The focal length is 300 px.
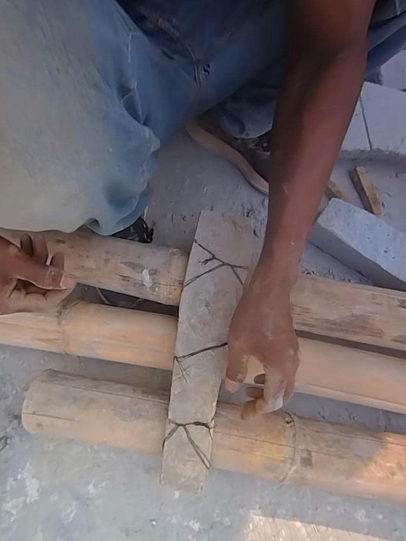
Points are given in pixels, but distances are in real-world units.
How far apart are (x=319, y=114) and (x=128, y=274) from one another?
1.009 ft

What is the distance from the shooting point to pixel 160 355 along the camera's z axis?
0.440m

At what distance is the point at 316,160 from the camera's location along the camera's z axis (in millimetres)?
319

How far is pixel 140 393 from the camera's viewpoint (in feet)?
1.423

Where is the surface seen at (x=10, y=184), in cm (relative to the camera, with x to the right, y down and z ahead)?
(-9.6, -4.3, 15.2)

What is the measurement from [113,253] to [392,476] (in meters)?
0.481

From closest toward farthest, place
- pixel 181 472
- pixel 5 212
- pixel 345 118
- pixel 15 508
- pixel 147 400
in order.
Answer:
pixel 5 212
pixel 345 118
pixel 181 472
pixel 147 400
pixel 15 508

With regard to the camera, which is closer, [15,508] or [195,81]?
[195,81]

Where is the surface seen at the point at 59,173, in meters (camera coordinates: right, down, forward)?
(-0.074, -0.050, 0.157)

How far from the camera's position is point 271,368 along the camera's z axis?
0.312m

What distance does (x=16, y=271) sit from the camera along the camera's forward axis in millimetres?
304

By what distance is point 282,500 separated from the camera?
1.528 feet

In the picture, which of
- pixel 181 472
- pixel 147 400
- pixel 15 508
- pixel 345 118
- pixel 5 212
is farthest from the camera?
pixel 15 508

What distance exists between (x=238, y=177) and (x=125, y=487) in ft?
1.964

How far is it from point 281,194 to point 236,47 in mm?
185

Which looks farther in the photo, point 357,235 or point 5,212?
point 357,235

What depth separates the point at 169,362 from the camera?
449mm

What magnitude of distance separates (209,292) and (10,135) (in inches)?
12.21

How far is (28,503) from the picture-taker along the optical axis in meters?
0.482

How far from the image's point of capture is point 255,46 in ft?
1.186

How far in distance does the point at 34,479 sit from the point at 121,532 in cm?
16.8

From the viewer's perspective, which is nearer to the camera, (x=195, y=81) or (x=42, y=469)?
(x=195, y=81)

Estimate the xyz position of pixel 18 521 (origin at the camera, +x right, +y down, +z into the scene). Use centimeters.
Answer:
(-29.9, 40.9, 47.6)
